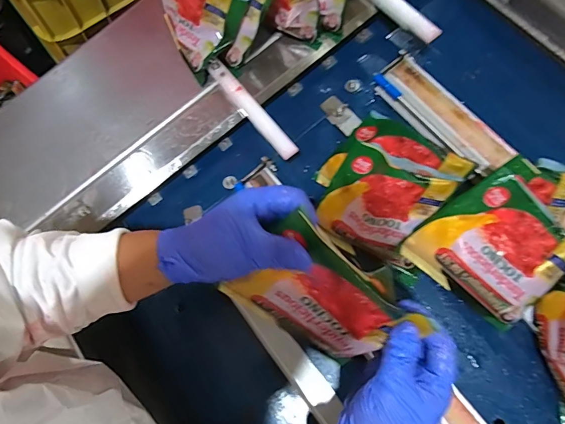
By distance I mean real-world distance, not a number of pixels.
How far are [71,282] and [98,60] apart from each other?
0.408m

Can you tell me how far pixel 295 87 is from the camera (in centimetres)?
56.3

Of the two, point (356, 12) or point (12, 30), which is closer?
point (356, 12)

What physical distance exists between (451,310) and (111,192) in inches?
17.89

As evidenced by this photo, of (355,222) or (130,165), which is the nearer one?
(355,222)

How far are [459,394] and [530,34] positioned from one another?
1.526ft

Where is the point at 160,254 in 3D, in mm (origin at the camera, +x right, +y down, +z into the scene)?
(-98, 34, 308)

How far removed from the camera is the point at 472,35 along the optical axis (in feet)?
1.784

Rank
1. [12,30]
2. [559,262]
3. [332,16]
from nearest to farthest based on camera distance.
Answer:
[559,262] → [332,16] → [12,30]

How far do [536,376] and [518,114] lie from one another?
12.70 inches

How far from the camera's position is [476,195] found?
42.0 cm

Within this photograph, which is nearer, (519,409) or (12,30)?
(519,409)

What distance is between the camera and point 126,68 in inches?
22.44

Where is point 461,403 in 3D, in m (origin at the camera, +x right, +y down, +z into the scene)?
(0.188, 0.202, 0.428)

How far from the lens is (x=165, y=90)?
555 millimetres

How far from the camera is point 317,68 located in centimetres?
57.1

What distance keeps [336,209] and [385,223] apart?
62mm

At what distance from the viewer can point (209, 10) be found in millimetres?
493

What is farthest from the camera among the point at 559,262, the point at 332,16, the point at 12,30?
the point at 12,30

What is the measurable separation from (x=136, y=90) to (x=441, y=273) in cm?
47.3

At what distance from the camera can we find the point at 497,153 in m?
0.482

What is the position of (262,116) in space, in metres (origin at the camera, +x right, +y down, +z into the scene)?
(-0.027, -0.126, 0.515)

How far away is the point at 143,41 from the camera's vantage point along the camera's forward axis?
580 millimetres
